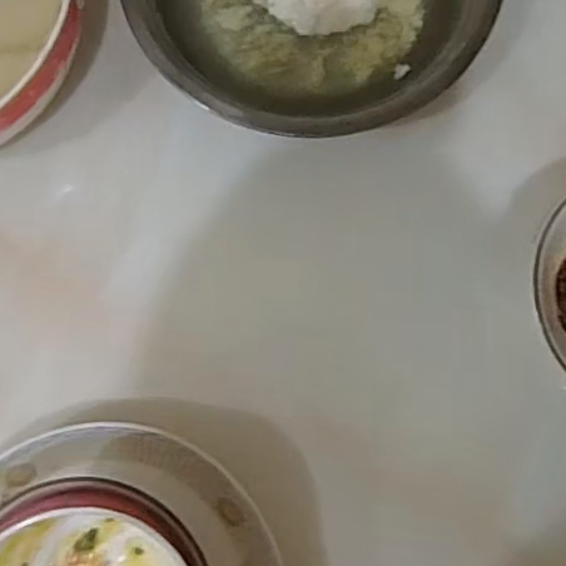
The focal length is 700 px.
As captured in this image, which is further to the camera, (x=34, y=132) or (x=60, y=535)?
(x=34, y=132)

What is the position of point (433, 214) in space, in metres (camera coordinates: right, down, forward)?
(0.093, -0.044, 0.435)

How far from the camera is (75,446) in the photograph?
0.411 m

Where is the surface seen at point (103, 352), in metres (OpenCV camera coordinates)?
(-0.108, 0.039, 0.430)

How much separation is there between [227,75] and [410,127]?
0.120m

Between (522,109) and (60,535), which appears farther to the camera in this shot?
(522,109)

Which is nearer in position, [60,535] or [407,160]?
[60,535]

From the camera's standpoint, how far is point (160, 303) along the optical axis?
43.1 cm

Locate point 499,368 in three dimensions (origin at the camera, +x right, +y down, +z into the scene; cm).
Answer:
(12.5, 4.7, 42.9)

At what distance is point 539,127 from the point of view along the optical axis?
0.439m

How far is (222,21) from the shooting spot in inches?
16.90

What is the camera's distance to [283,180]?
0.431 m

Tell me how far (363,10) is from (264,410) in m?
0.251

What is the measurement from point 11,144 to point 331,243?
211mm

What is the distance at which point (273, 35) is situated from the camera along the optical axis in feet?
1.412

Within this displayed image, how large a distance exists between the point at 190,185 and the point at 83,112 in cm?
8.8

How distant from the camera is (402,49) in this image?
42.8cm

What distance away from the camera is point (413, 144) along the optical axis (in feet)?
1.422

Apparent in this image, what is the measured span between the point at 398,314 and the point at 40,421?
0.222 m

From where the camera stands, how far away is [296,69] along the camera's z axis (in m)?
0.430

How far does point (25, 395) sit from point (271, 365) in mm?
146
